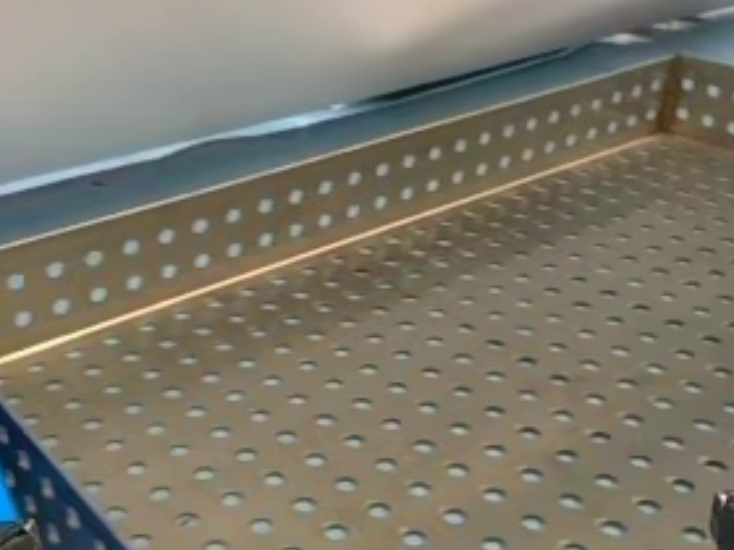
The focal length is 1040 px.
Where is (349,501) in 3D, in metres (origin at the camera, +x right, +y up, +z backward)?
(-0.005, -0.066, -0.295)

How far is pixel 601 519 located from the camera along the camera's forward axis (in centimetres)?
29.0

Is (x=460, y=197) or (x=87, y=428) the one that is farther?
(x=460, y=197)

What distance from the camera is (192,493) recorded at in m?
0.30

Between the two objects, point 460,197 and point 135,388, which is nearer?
point 135,388

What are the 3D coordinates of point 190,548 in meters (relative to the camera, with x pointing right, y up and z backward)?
(-0.049, -0.076, -0.277)

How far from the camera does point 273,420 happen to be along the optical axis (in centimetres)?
33.1

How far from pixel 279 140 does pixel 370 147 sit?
118 millimetres

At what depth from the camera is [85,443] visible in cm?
31.8

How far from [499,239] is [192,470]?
0.645ft

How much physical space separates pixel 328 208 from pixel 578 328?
0.385 feet

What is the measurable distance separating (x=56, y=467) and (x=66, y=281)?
0.14 meters

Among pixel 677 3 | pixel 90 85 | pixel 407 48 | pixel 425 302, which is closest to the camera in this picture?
pixel 425 302

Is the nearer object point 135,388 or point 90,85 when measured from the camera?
point 135,388

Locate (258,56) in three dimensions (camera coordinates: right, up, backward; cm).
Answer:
(-5.7, 11.2, -54.9)

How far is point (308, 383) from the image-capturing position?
35.0cm

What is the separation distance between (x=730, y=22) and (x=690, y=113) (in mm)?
206

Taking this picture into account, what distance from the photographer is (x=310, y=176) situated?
0.43 m

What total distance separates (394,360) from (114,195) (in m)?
0.19

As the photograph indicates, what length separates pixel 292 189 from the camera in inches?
16.70

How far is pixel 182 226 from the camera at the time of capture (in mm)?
396

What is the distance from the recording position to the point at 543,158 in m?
0.52

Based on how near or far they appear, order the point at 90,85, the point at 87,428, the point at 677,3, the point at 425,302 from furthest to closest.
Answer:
the point at 677,3 → the point at 90,85 → the point at 425,302 → the point at 87,428
